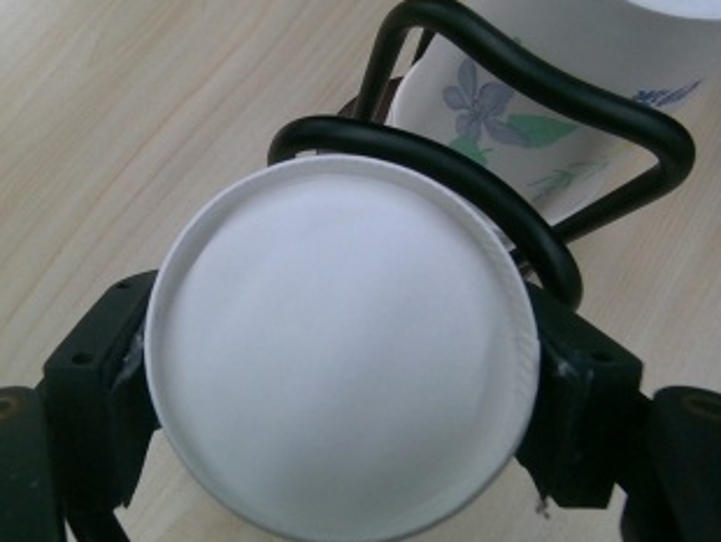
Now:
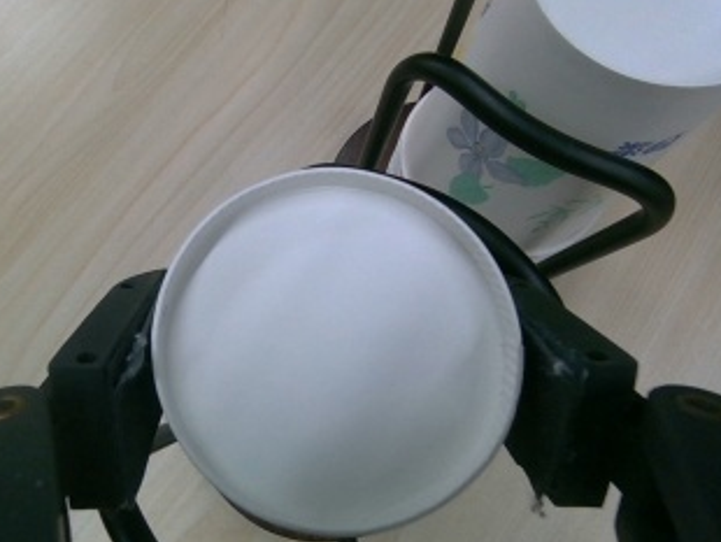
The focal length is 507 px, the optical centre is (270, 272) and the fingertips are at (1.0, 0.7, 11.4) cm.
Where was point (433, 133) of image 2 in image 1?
[428, 96]
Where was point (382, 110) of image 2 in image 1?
[375, 60]
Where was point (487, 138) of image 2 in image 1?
[487, 94]
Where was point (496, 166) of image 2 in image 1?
[496, 126]
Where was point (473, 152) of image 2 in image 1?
[471, 112]
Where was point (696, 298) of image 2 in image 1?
[695, 276]
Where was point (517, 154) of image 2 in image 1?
[520, 110]
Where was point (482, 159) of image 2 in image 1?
[481, 119]
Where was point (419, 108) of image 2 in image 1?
[412, 72]
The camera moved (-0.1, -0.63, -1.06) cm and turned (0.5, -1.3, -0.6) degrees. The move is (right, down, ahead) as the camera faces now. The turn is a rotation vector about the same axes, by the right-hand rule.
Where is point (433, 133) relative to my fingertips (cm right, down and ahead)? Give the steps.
Match in image 1: (428, 96)
Lens distortion: small
Corrected for the turn = (428, 96) rotated by (-0.5, 1.3, 0.6) degrees = (442, 101)
Shift in y = 101 − 133 = -32 px
Pixels from centre = 101 − 272 = -171 px
Depth = (focal length × move down − pixels from centre × move ahead) ÷ shift = (507 × (-0.63) − (-171) × (-1.06)) ÷ (-32) = (-319.41 − 181.26) ÷ (-32) = -500.67 ÷ (-32) = 15.6 cm
Right of the camera = (x − centre x) × depth ÷ focal length = (433 − 270) × 15.6 ÷ 507 = 5.0 cm
Down from the camera = (y − centre y) × depth ÷ focal length = (133 − 272) × 15.6 ÷ 507 = -4.3 cm
Offset = (right, down, depth) − fingertips = (5.0, -4.3, 15.6) − (1.0, 0.7, 11.4) = (4.0, -5.0, 4.2) cm
Between the fingers? no
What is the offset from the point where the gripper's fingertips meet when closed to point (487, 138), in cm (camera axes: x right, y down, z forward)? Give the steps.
Match in image 1: (487, 94)
Lens distortion: small
Corrected for the turn = (487, 94) rotated by (-0.5, 1.3, 0.6) degrees = (502, 100)
Shift in y = 100 − 138 = -38 px
Pixels from centre = 100 − 272 = -172 px
Depth = (focal length × move down − pixels from centre × move ahead) ÷ shift = (507 × (-0.63) − (-172) × (-1.06)) ÷ (-38) = (-319.41 − 182.32) ÷ (-38) = -501.73 ÷ (-38) = 13.2 cm
Right of the camera = (x − centre x) × depth ÷ focal length = (487 − 270) × 13.2 ÷ 507 = 5.6 cm
Down from the camera = (y − centre y) × depth ÷ focal length = (138 − 272) × 13.2 ÷ 507 = -3.5 cm
Offset = (right, down, depth) − fingertips = (5.6, -3.5, 13.2) − (1.0, 0.7, 11.4) = (4.6, -4.2, 1.8) cm
Between the fingers? no
